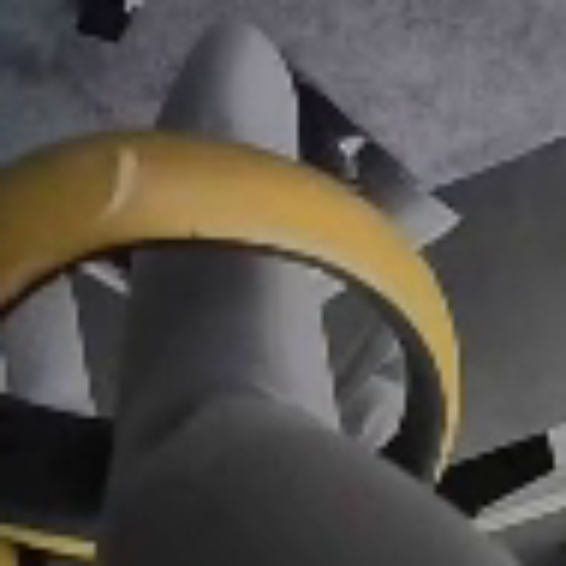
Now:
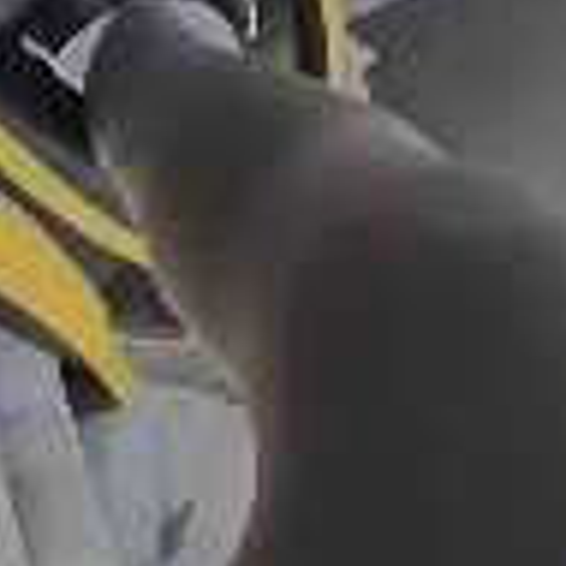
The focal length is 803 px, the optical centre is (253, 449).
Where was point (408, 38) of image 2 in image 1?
[491, 208]
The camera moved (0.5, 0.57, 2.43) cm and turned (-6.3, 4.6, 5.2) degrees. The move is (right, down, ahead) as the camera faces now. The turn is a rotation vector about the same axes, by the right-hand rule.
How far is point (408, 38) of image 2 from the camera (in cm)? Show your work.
Match in image 1: (491, 208)
Lens distortion: too large to triangulate
Depth by eye ≈ 34.2 cm
